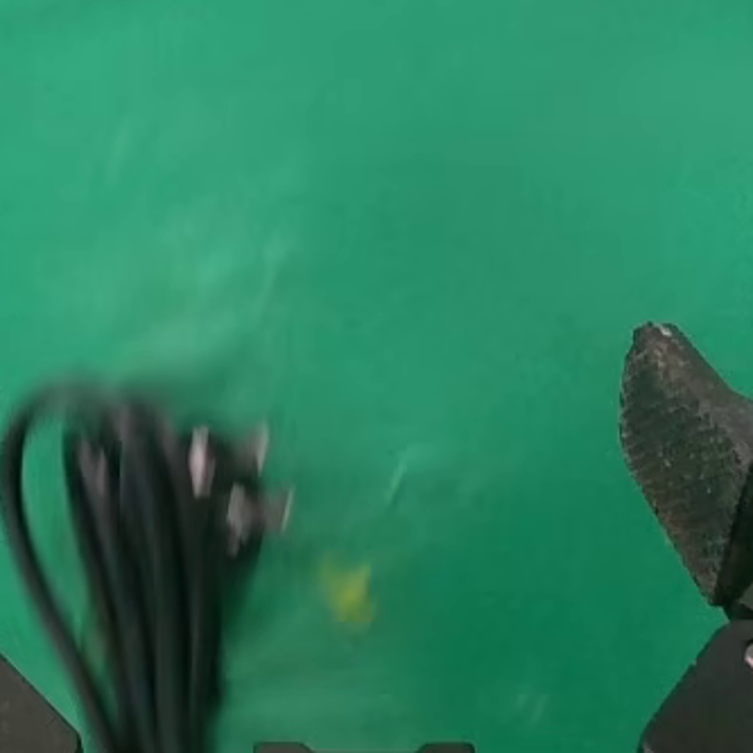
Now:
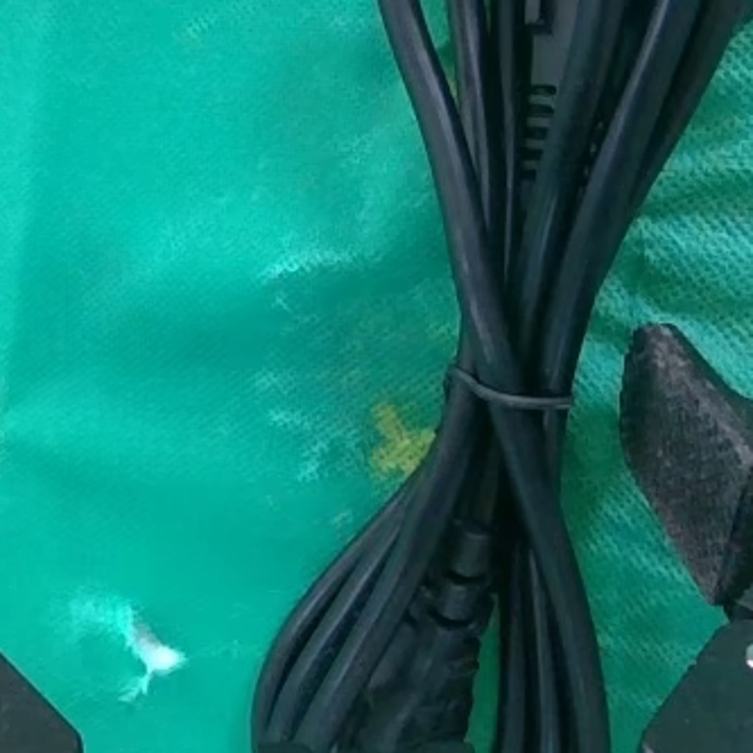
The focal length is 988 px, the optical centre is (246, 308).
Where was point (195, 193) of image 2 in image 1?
out of view
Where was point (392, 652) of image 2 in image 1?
out of view
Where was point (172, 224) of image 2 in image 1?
out of view
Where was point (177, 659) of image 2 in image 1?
out of view
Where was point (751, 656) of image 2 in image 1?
on the gripper
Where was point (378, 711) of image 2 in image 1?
out of view
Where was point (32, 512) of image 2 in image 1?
out of view
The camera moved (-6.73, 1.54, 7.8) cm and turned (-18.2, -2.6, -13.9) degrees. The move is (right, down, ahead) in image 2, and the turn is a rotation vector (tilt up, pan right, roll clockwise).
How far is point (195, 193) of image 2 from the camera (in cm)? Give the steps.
Match in image 1: out of view, so can't triangulate
Depth by eye ≈ 19.0 cm
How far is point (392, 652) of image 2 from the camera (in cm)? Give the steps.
Match in image 1: out of view, so can't triangulate
Depth by eye ≈ 16.0 cm
